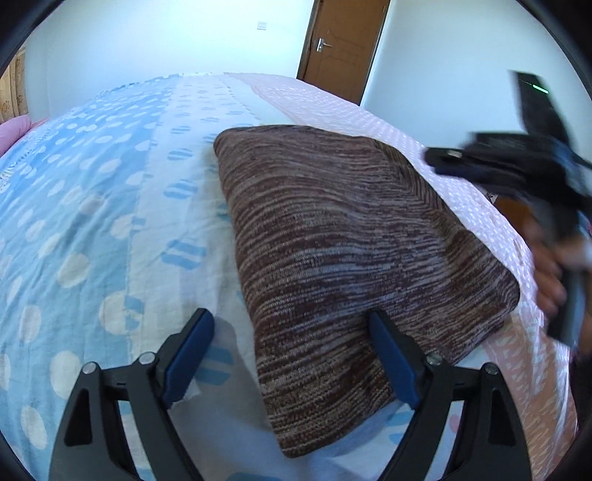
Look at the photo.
[request] In three-dimensional space, how far apart are the surface at (439,345) and the surface at (345,434)?
[reply] roughly 72 mm
[request] How far off is the surface at (368,421) from whoever took this picture?
[reply] roughly 77 mm
[request] The surface at (255,363) from the surface at (130,91), distance?
[reply] roughly 889 mm
[request] Please determine whether the surface at (345,434) is closer to the camera than the surface at (439,345). Answer yes or no.
[reply] yes
[request] Distance of the surface at (239,370) from camera < 59 mm? Answer yes or no.
[reply] no
[request] How much distance separates the camera from the surface at (130,91)?
[reply] roughly 475 mm
[request] distance camera the surface at (139,288)
[reply] roughly 97 mm
